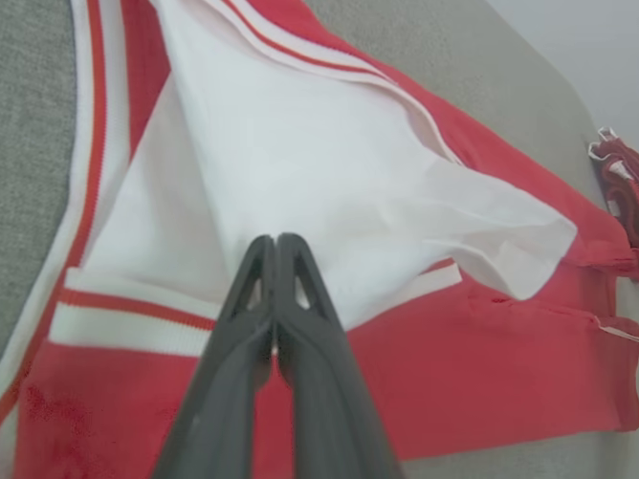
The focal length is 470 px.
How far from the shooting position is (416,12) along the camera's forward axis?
1.037 ft

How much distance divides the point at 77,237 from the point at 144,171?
0.028 m

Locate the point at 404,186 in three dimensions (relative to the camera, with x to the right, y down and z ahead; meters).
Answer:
(0.034, -0.022, 0.196)

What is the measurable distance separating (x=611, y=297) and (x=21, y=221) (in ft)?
1.454

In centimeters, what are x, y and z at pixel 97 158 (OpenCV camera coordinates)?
(-6.3, -2.3, 12.6)

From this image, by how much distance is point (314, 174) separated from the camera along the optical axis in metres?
0.167

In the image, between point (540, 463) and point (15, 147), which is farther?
point (540, 463)

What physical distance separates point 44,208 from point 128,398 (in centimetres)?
5.5

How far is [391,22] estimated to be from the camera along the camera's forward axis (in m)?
0.278

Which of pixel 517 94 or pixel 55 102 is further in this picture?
pixel 517 94

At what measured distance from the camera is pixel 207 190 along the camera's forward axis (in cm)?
13.7

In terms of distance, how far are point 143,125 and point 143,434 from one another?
89 millimetres

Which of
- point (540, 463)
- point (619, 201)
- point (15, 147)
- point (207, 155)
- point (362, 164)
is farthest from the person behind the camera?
point (619, 201)

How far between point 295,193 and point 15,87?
8.8 cm

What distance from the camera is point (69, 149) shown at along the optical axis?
12.2 centimetres

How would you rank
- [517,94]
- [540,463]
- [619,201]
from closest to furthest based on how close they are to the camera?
[540,463], [517,94], [619,201]

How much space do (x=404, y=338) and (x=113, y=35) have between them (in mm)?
162

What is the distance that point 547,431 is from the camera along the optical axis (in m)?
0.290

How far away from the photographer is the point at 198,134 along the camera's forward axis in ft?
0.447

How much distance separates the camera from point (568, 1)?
27.75 inches

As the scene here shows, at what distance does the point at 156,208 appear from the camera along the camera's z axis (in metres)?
0.133

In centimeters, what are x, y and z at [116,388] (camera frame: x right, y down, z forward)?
(-5.3, 3.9, 11.8)
